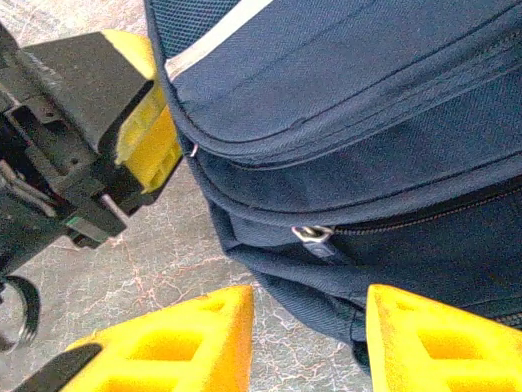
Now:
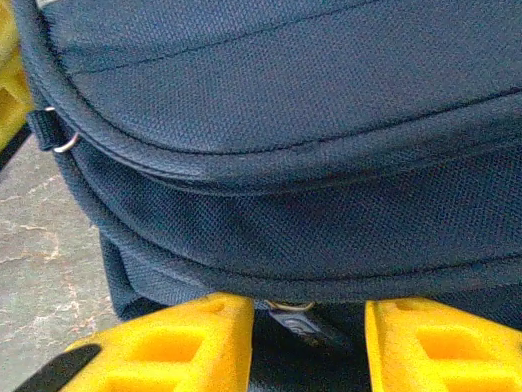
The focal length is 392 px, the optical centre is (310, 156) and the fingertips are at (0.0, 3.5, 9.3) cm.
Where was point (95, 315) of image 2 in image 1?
[154, 287]
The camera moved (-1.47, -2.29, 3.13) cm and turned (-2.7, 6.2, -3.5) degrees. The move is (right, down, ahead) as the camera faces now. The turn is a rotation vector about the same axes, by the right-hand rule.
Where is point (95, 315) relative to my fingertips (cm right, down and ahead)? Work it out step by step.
Same point in image 1: (154, 287)
Lens distortion: small
Without the rotation = (154, 287) rotated by (2.7, -6.2, 3.5) degrees = (98, 262)
Disparity in y = 262 - 315 = -53 px
Pixels from centre = 262 - 156 = 106 px
Depth = (focal length * move down - pixels from centre * move ahead) / disparity = (392 * (-2.29) - 106 * 3.13) / (-53) = (-897.68 - 331.78) / (-53) = -1229.46 / (-53) = 23.2 cm
Right of the camera ≈ -12.9 cm
Down from the camera ≈ 9.5 cm
Offset = (right, down, depth) - fingertips = (-12.9, 9.5, 23.2) - (0.0, 3.5, 9.3) = (-12.9, 6.0, 13.9) cm
Would the fingertips close on that exact spot? no
